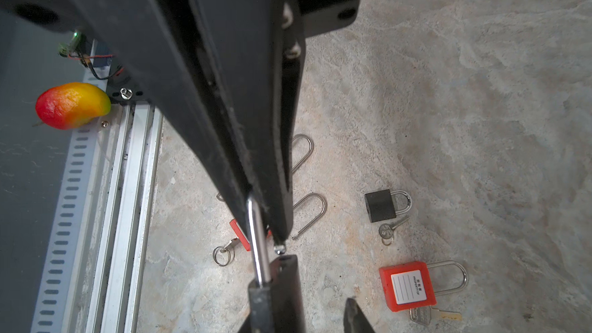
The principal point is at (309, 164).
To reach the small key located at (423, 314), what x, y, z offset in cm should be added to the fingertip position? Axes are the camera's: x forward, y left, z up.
[14.9, -13.3, -8.2]

